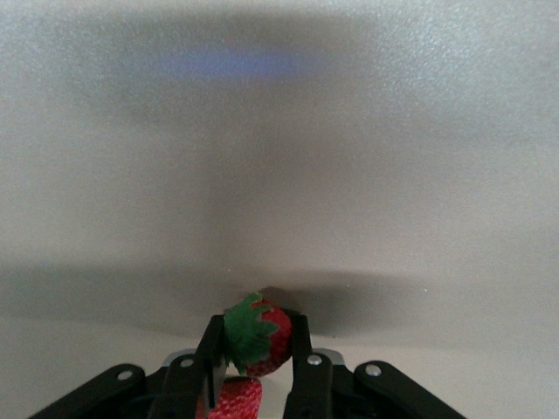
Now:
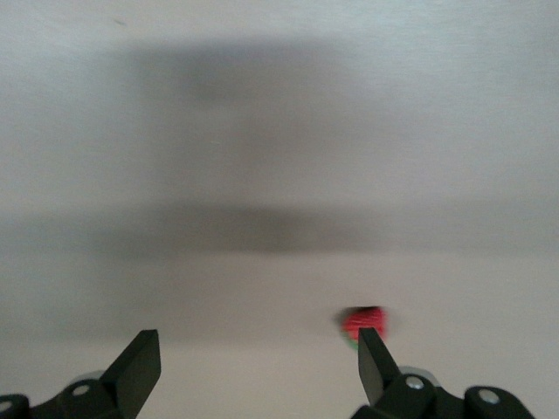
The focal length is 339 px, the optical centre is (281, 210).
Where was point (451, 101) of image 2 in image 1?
[350, 60]
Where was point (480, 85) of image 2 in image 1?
[401, 33]
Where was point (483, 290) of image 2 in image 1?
[404, 369]
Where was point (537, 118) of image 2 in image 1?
[496, 104]
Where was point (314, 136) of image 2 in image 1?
[120, 105]
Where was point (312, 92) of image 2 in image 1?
[106, 21]
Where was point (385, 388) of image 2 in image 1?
on the gripper
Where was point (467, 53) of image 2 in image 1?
out of view
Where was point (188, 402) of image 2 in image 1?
out of view
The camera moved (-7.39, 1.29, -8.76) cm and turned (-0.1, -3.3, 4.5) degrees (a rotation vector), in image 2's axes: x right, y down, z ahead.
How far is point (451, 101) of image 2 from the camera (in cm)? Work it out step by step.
Match in image 1: (350, 60)
Lens distortion: small
Corrected for the turn = (350, 60) rotated by (0.1, 3.3, -4.5) degrees = (358, 52)
Disparity in x = 358 − 451 = -93 px
Pixels from centre = 358 − 281 = 77 px
Depth = (focal length × move right − pixels from centre × move ahead) / disparity = (339 × (-7.39) − 77 × (-8.76)) / (-93) = (-2505.21 − (-674.52)) / (-93) = -1830.69 / (-93) = 19.7 cm
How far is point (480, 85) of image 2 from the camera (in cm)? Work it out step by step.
Match in image 1: (401, 33)
Lens distortion: small
Corrected for the turn = (401, 33) rotated by (0.1, 3.3, -4.5) degrees = (409, 19)
Disparity in x = 409 − 480 = -71 px
Pixels from centre = 409 − 281 = 128 px
Depth = (focal length × move right − pixels from centre × move ahead) / disparity = (339 × (-7.39) − 128 × (-8.76)) / (-71) = (-2505.21 − (-1121.28)) / (-71) = -1383.93 / (-71) = 19.5 cm
